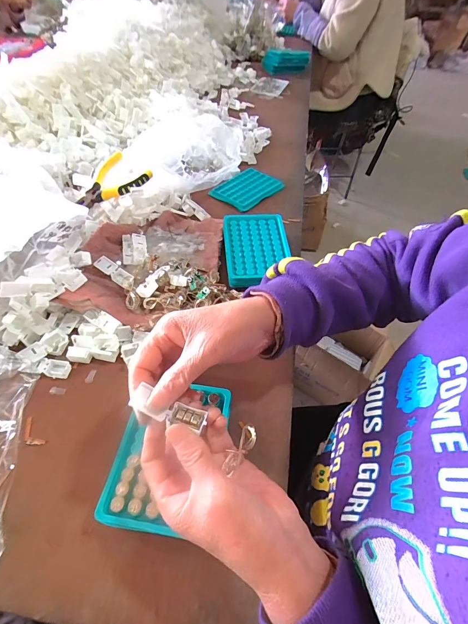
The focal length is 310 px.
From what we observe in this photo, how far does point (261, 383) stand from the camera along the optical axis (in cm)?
37.5

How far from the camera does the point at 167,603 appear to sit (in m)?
0.254

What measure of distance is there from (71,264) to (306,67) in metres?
1.223

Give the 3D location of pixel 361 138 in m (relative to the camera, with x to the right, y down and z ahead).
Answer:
(0.733, -0.995, 1.790)

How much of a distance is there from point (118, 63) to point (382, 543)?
3.525 feet

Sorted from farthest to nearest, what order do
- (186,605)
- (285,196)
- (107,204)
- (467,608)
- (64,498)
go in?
(285,196), (107,204), (64,498), (186,605), (467,608)

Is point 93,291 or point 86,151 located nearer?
point 93,291

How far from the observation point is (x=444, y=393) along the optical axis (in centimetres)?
22.1

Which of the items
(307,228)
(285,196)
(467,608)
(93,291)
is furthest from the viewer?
(307,228)

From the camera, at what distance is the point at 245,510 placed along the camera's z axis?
0.641 ft

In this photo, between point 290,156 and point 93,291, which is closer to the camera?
point 93,291

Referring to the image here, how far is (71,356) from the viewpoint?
0.377m

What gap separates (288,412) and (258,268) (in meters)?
0.209

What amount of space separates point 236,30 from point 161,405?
4.323 feet

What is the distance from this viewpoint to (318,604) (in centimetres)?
18.4

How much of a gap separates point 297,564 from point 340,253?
28.3 cm

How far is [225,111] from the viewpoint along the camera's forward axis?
818mm

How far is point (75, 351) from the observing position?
37.8 cm

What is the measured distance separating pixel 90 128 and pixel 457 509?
0.830 m

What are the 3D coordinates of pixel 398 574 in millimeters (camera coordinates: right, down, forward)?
(93, 149, 177)

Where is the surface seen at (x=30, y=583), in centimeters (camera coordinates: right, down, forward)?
(-16.8, 22.5, 25.8)

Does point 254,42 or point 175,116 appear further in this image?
point 254,42

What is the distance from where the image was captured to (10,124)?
648mm
